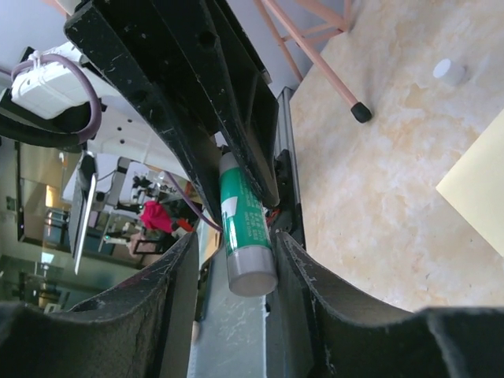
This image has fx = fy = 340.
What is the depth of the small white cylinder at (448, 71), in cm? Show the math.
Physical size ≈ 2.7 cm
Edges: (436, 65), (461, 78)
Apparent size = sqrt((461 - 436)^2 + (78 - 65)^2) = 28 px
Depth = focal length * physical size / apparent size = 340 * 2.7 / 28 = 32.8 cm
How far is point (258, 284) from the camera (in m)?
0.131
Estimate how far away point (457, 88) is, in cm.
33.3
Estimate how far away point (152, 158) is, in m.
0.524
